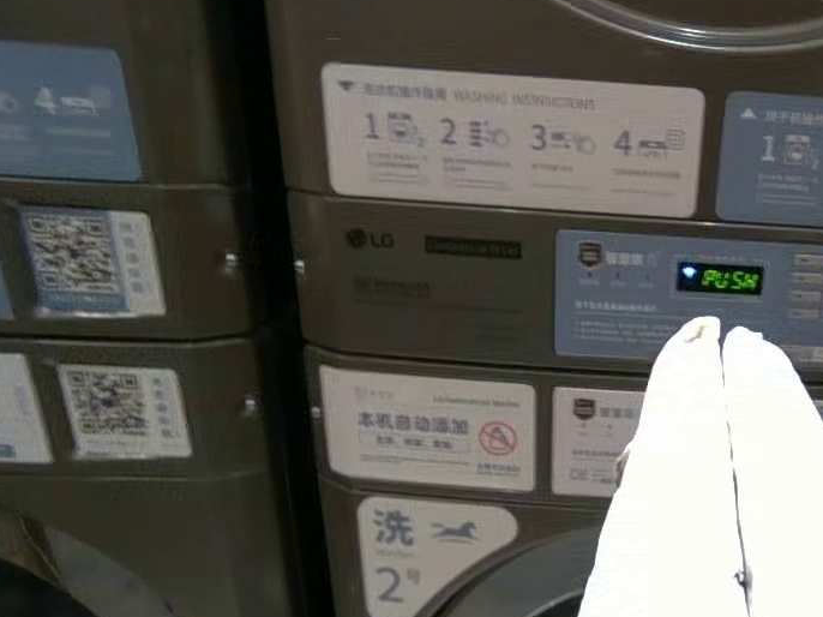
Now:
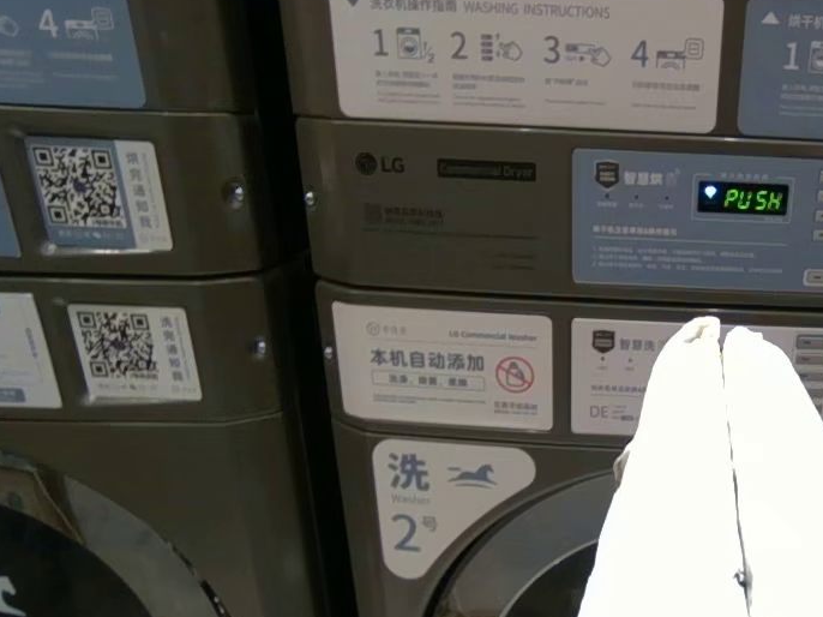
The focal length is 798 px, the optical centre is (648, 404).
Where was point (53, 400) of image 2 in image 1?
[42, 455]
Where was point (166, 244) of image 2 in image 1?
[157, 308]
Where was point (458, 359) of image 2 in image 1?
[443, 423]
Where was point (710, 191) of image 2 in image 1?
[689, 271]
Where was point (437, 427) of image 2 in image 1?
[422, 486]
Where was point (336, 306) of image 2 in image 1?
[324, 370]
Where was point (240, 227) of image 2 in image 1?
[231, 292]
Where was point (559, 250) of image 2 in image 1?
[543, 323]
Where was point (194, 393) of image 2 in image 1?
[183, 449]
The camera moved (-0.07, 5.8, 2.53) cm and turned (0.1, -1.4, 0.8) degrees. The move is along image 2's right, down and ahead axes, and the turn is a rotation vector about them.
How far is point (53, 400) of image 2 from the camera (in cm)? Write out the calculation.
Same point in image 1: (42, 455)
Lens distortion: small
With the camera's turn undone = (42, 455) rotated by (-0.1, 1.4, -0.8) degrees = (73, 464)
Disparity in y = 464 - 400 = 64 px
Pixels from centre = 464 - 404 = 60 px
Depth = (focal length * move down - pixels from centre * move ahead) / disparity = (798 * 5.8 - 60 * 2.53) / 64 = (4628.4 - 151.8) / 64 = 4476.6 / 64 = 69.9 cm
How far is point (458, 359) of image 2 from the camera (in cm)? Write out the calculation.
Same point in image 1: (443, 423)
Lens distortion: small
With the camera's turn undone = (443, 423) rotated by (-0.1, 1.4, -0.8) degrees = (464, 427)
Disparity in y = 427 - 359 = 68 px
Pixels from centre = 427 - 404 = 23 px
Depth = (focal length * move down - pixels from centre * move ahead) / disparity = (798 * 5.8 - 23 * 2.53) / 68 = (4628.4 - 58.19) / 68 = 4570.21 / 68 = 67.2 cm
